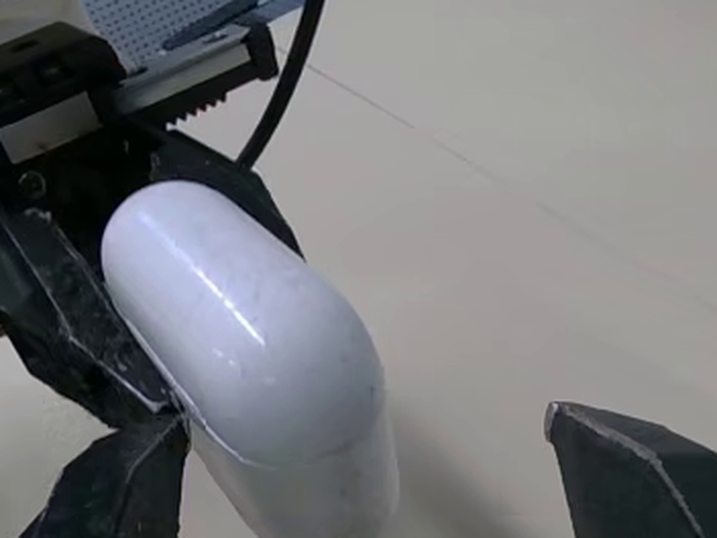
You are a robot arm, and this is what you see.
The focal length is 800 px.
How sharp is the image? Slightly soft and grainy
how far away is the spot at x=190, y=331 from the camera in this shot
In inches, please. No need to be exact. About 3 inches.
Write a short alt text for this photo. A glossy, rounded white object sits beside the dark fingers of a gripper, above a pale surface.
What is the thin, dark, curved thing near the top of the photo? It looks like a black cable.
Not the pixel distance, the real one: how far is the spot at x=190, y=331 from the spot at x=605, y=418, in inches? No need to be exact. Straight line: 2 inches.
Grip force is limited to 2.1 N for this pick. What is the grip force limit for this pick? 2.1 N
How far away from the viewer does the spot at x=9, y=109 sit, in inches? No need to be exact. The camera is 6 inches from the spot at x=9, y=109.
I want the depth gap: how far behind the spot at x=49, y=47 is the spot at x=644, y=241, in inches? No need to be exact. Just about 8 inches.
